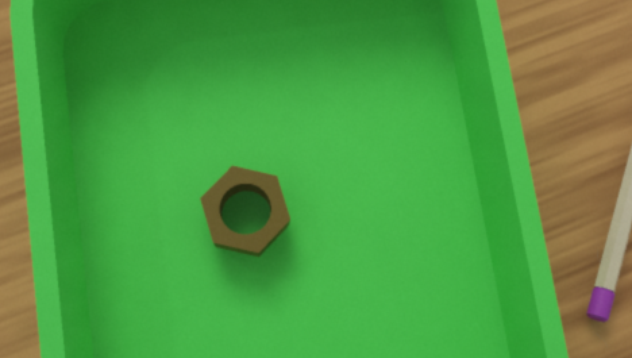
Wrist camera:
- camera depth of the tray located at <377, 253>: 327 mm
- depth of the pencil located at <629, 192>: 333 mm
- distance between the tray located at <377, 253> and the nut located at <245, 184>: 63 mm
- depth to the nut located at <245, 184>: 314 mm
- the point at <53, 18> camera distance: 319 mm
- the point at <562, 183> depth estimate: 341 mm
- lens-to-point at <95, 103> distance: 332 mm
